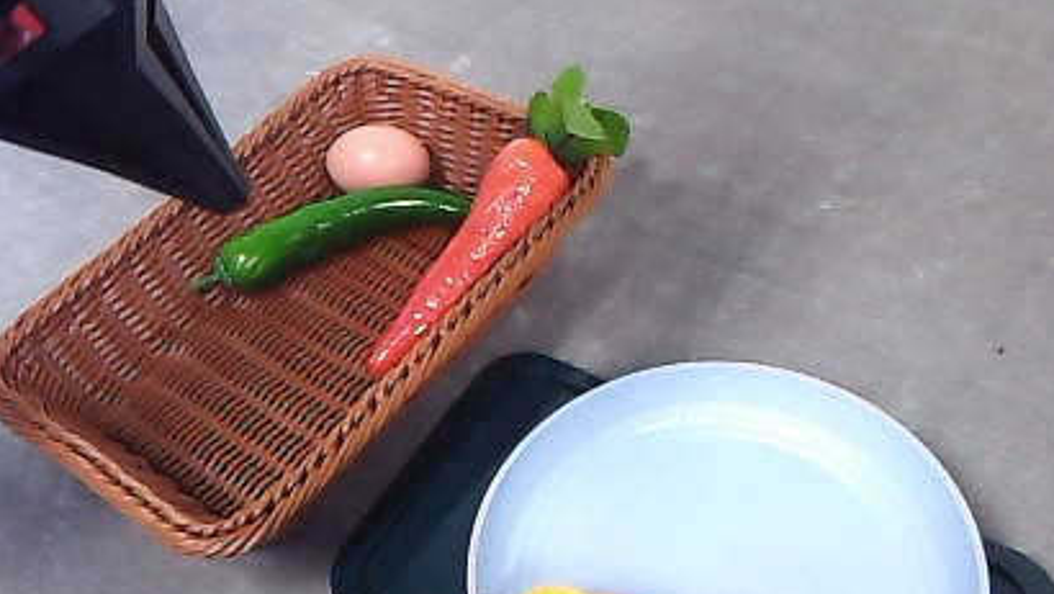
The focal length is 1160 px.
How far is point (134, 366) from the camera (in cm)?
60.3
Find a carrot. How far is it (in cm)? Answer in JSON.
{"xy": [523, 181], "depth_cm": 56.0}
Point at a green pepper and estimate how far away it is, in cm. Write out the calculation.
Location: (255, 258)
Opposite edges: (211, 270), (451, 193)
Size in pixels = sqrt((451 - 211)**2 + (270 - 193)**2) = 252 px
Actual size ~ 13.4 cm
Distance from the camera = focal length * actual size / size in pixels = 1160 * 13.4 / 252 = 61.7 cm
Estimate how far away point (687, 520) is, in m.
0.501
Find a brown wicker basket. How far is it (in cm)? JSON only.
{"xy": [209, 410], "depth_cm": 57.9}
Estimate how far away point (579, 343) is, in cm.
58.5
